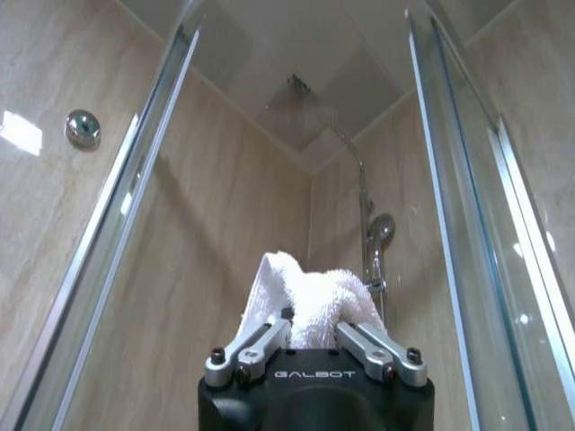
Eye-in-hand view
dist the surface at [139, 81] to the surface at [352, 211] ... 94.8cm
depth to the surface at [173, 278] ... 97.1cm
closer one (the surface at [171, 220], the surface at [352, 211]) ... the surface at [171, 220]
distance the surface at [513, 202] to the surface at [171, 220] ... 104.6cm
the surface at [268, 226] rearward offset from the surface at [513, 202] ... 55.4cm
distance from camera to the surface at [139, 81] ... 110.3cm
